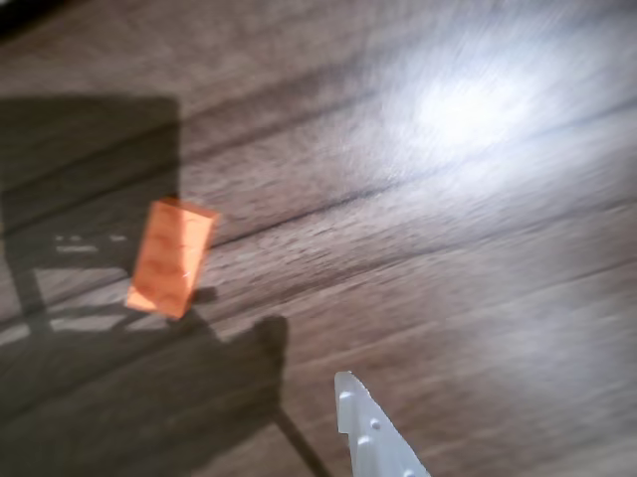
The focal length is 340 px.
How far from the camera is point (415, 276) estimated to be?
113 mm

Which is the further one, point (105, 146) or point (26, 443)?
point (26, 443)

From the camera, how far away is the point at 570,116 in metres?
0.102

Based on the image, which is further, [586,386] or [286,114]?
[586,386]

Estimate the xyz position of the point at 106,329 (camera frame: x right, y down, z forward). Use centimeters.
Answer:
(-6.4, 2.4, 12.0)

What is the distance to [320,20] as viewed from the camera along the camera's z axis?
9.7 cm

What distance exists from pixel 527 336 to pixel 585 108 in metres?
0.074

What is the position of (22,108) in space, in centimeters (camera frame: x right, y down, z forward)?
(-8.0, -4.5, 10.2)

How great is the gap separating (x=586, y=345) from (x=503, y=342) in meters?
0.031

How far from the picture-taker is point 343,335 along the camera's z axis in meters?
0.118

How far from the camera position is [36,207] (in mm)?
109

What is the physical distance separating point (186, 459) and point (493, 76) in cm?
17.0

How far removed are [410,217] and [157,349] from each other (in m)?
0.098

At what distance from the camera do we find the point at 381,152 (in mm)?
104

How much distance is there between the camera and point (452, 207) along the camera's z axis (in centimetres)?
10.8

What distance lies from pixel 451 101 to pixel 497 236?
0.145 ft

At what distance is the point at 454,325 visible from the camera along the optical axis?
11.8 cm

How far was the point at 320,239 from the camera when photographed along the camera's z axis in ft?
0.363

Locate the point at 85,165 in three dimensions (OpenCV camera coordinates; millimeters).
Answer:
(-63, -29, 106)

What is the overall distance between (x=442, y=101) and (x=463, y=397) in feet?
0.334

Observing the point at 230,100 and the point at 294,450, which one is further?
the point at 294,450
